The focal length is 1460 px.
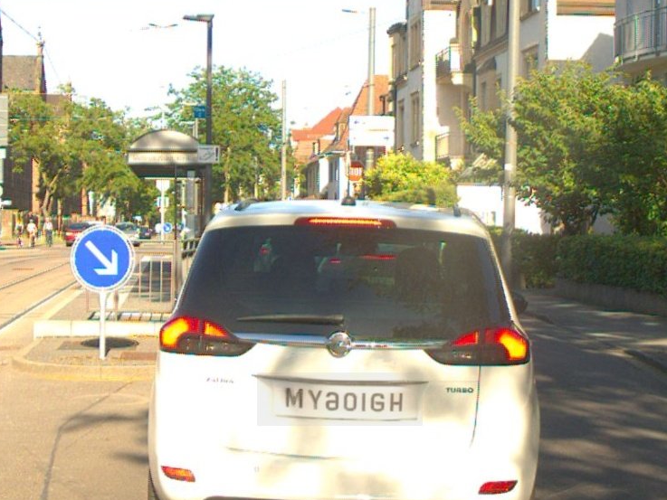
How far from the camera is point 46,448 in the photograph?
9.88m

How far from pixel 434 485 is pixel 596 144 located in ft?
82.1

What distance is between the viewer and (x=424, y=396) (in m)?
6.24

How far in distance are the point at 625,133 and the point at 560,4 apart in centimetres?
2151

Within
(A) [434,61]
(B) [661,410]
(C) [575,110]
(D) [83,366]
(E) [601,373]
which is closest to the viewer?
(B) [661,410]

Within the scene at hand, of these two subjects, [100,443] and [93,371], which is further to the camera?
[93,371]

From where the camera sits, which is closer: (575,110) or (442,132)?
(575,110)

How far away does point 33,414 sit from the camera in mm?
11678

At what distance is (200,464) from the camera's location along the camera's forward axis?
20.6ft

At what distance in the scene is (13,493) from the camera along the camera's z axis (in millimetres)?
8254

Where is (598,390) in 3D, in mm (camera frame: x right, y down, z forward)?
(2603, 1313, 14519)

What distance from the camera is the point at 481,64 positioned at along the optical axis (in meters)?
62.9

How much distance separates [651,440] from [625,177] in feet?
58.2

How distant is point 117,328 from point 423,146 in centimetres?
5097

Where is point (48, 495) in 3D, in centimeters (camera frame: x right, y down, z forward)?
(-163, 133, 832)

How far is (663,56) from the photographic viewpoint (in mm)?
36494

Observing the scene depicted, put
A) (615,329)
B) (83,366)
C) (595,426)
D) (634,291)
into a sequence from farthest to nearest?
(634,291) > (615,329) > (83,366) > (595,426)

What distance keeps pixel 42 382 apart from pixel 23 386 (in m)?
0.19

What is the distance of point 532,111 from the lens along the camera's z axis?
34758 millimetres

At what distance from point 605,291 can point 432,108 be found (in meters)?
39.7

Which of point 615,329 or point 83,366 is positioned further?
point 615,329

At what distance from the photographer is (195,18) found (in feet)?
83.0

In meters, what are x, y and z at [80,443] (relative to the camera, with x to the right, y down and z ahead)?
(-1.77, 1.29, 10.15)
